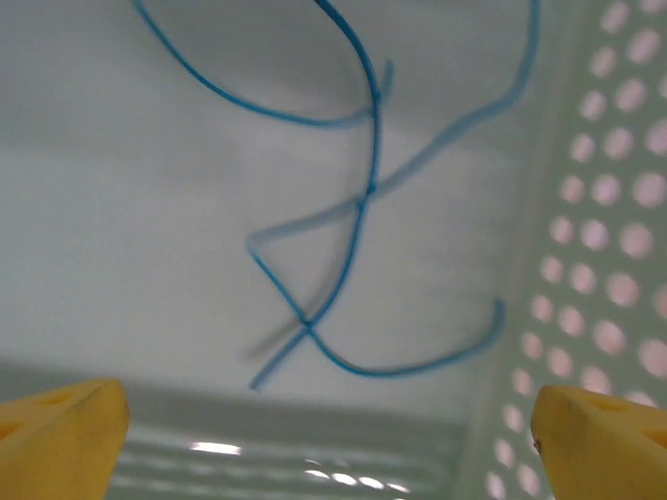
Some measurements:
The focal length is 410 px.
What depth would a depth sensor at the camera report for the pale green basket seen at column 615, row 208? Use centimetres. Answer in JSON. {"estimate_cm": 12.6}
What depth would a depth sensor at the camera report for the point at column 645, row 194? Use centimetres. Answer in JSON. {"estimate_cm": 11.6}
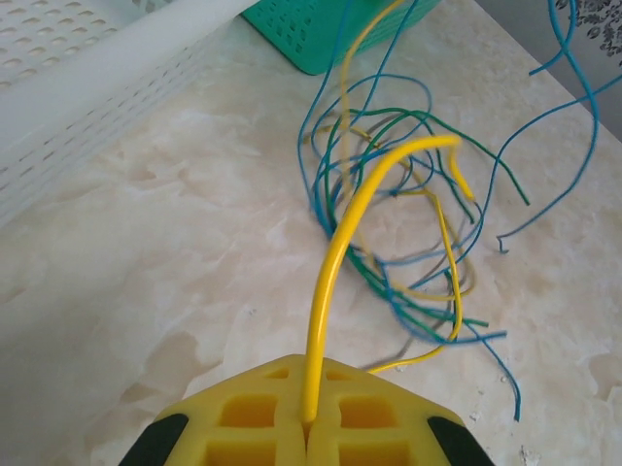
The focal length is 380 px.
What depth would a depth sensor at the camera report for the point at column 131, row 217? Use centimetres. Answer in JSON. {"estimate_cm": 20.3}
What depth would a depth sensor at the camera report for the point at column 589, row 245? Use centimetres. Answer in JSON. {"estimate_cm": 35.4}
